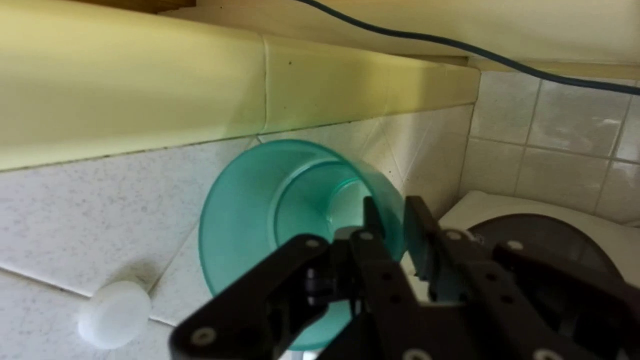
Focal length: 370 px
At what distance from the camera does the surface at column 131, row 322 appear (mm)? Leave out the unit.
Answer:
168
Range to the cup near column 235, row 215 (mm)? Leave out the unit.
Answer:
193
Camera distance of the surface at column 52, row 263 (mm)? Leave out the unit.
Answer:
135
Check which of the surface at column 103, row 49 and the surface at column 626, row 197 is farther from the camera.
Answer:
surface at column 626, row 197
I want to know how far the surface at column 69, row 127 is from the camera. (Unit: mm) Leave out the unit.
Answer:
126
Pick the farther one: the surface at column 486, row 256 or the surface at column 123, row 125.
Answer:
surface at column 123, row 125
